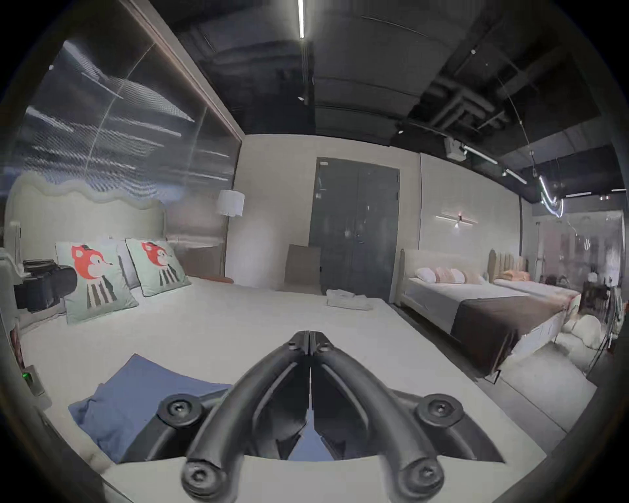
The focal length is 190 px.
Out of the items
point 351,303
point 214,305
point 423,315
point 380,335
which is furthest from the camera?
point 423,315

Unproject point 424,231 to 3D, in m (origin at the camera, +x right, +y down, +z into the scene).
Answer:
(1.914, -0.378, 2.892)

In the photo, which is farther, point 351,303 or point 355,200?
point 355,200

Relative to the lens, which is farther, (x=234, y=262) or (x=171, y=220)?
(x=234, y=262)

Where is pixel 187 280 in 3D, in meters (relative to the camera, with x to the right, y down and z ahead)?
(-0.915, 0.203, 1.131)

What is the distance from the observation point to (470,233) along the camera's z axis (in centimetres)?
288.8

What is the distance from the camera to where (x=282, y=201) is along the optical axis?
9.442 ft

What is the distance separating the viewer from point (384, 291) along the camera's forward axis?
2992 millimetres

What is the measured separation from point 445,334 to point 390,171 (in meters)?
2.650

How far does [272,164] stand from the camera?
2.856 metres

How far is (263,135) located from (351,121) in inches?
61.16

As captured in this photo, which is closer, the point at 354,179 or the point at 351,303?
the point at 351,303

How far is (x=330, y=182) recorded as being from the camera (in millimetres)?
2886

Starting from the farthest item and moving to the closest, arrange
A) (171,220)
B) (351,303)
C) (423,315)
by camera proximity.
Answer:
(423,315) > (171,220) > (351,303)

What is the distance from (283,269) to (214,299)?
1935 mm

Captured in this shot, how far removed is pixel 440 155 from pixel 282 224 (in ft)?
11.223

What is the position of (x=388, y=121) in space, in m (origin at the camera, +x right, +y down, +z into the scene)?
(1.087, -1.939, 2.169)

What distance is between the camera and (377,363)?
0.538m

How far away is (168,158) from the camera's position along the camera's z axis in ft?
4.303

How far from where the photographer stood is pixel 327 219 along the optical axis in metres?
2.914

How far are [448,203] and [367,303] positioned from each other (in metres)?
3.095

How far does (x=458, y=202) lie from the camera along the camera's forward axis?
2.869 m

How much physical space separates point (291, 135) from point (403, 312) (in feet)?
11.304
